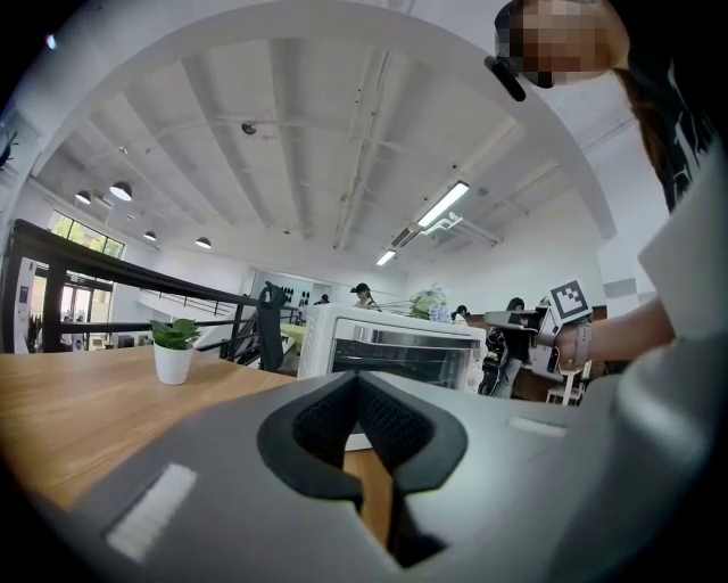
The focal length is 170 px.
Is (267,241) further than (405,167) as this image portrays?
Yes

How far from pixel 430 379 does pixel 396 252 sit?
4416mm

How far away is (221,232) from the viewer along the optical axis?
5.208 m

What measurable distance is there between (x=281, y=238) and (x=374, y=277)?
363.7 centimetres

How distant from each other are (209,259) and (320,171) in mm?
5196

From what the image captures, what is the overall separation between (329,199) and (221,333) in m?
4.013

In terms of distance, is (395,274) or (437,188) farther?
(395,274)

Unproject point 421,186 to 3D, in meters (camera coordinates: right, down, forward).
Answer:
(1.158, -1.868, 2.780)

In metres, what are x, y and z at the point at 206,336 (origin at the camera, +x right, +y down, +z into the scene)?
(-2.965, 0.956, 2.628)

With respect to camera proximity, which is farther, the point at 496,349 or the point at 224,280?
the point at 224,280

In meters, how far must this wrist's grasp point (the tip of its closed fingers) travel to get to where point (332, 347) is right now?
0.153

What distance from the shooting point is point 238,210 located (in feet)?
15.469

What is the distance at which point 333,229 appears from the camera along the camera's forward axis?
529.3cm

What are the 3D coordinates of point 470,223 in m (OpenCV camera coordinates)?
(1.899, -1.086, 2.511)

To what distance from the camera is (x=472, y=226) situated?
2.536 metres

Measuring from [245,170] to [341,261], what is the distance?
4014mm

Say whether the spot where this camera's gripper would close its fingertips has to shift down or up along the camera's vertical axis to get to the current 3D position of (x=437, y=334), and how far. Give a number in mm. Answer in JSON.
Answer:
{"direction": "down", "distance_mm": 44}

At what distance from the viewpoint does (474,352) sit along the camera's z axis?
0.358 meters

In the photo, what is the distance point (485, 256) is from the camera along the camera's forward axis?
10.216 ft

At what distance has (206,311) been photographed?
186.86 inches

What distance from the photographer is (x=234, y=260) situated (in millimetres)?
5295

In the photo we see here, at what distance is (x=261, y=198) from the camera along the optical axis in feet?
13.876

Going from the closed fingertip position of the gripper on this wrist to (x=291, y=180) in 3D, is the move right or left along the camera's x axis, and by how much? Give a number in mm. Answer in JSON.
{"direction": "left", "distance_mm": 1427}

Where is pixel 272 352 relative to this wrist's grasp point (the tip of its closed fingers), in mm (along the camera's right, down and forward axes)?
(-587, 384, 934)

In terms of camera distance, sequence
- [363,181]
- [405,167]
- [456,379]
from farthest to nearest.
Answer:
[363,181]
[405,167]
[456,379]

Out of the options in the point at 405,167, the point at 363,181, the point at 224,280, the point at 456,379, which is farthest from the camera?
the point at 224,280

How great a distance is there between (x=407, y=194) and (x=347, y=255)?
11.126 ft
